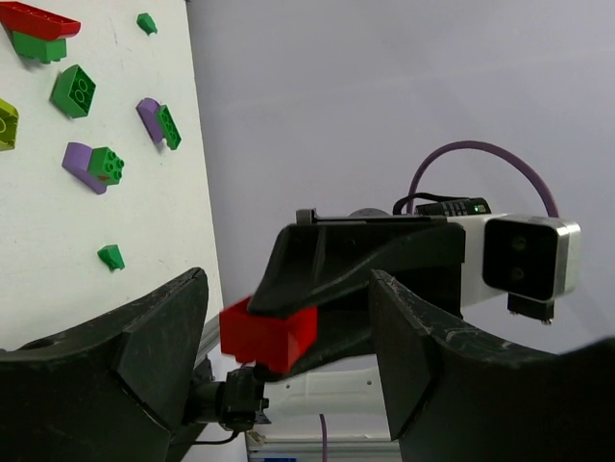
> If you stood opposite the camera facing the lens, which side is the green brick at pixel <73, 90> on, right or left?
Right.
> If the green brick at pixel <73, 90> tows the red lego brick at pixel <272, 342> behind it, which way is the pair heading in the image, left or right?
Left.
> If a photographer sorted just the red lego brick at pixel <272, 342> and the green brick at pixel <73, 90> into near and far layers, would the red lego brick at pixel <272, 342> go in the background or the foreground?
The foreground.
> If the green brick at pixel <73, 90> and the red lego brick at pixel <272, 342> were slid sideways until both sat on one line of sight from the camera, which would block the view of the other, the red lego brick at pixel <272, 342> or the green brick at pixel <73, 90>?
The red lego brick.
